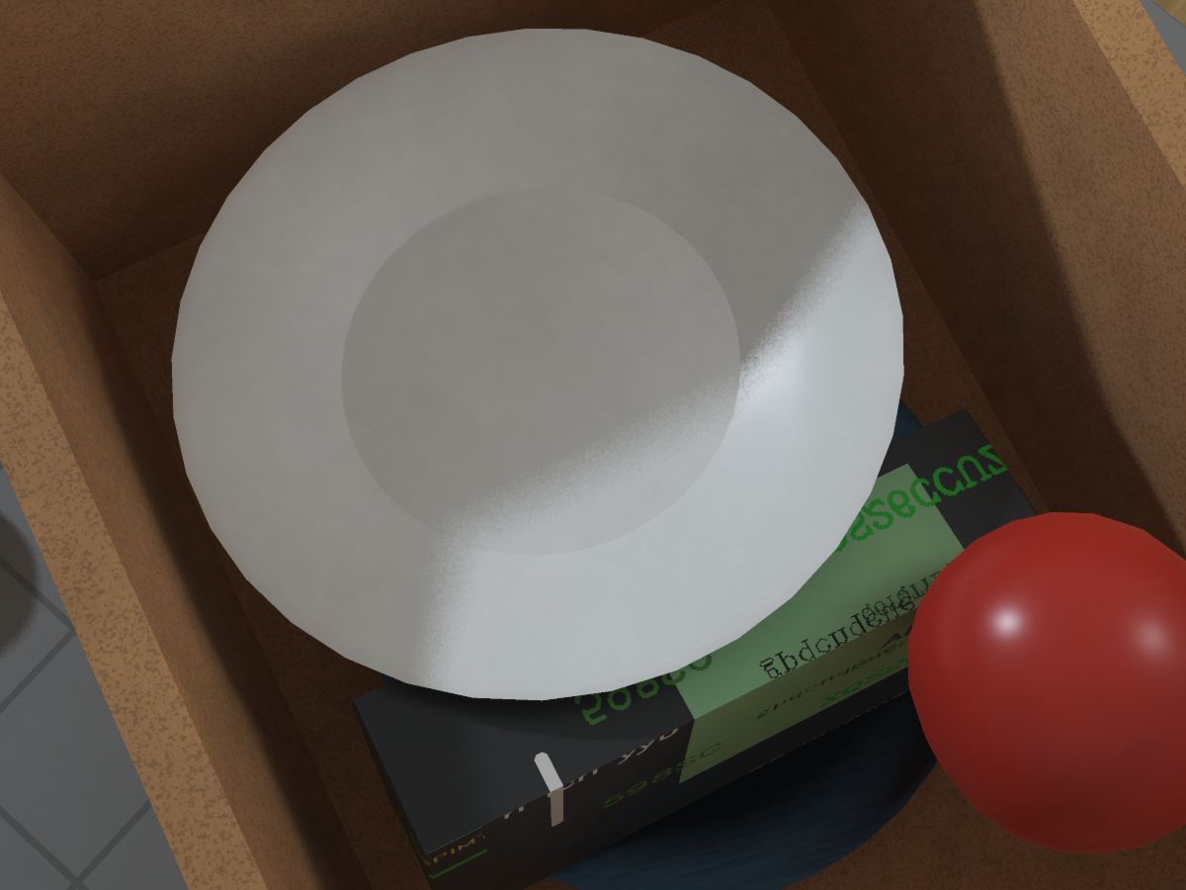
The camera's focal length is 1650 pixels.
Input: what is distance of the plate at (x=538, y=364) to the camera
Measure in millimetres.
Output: 415
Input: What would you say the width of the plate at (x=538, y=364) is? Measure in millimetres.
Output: 177
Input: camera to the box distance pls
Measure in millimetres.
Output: 376
